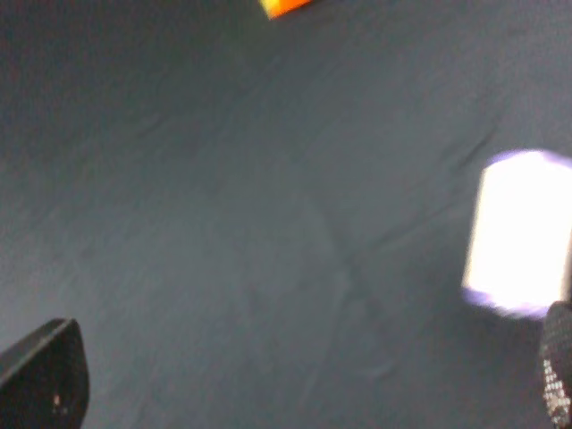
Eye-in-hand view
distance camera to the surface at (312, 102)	46.6 centimeters
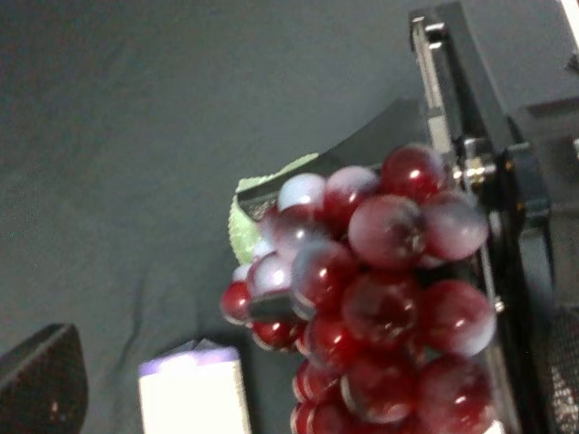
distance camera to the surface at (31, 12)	43.3 centimeters
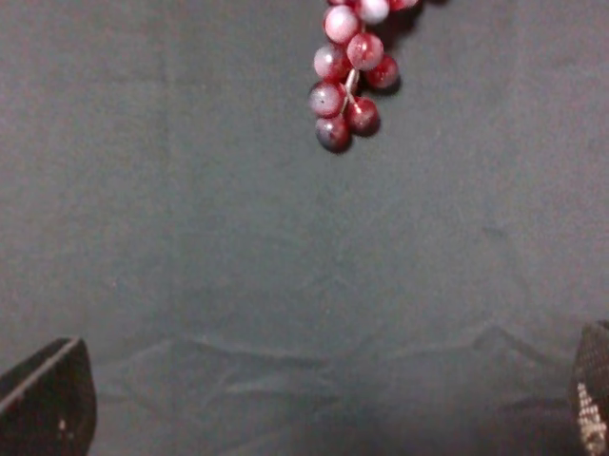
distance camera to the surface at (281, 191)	33.1 centimeters
